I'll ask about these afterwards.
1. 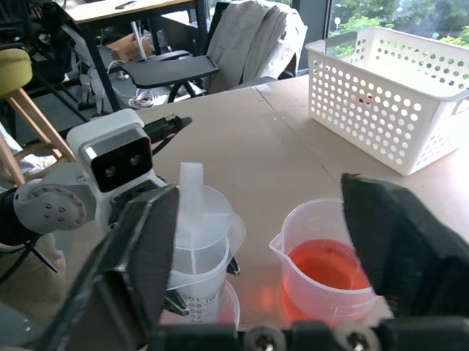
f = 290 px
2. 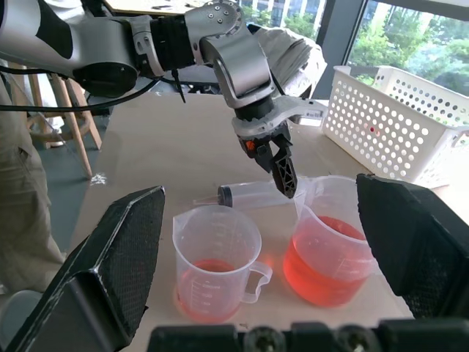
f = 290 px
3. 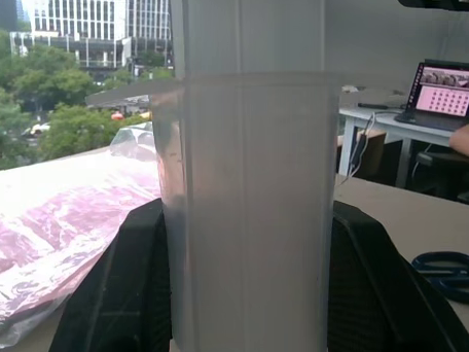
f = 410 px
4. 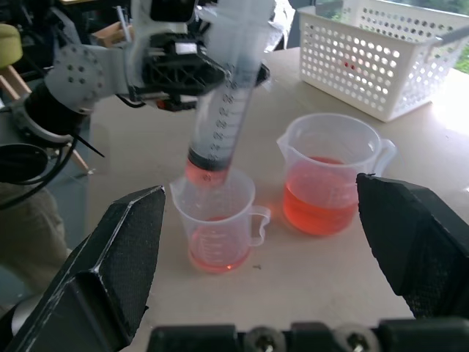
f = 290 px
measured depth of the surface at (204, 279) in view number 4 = 29.3 centimetres
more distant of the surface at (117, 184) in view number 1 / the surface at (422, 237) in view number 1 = the surface at (117, 184) in view number 1
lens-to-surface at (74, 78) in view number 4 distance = 28.7 centimetres
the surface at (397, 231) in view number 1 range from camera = 7.1 centimetres
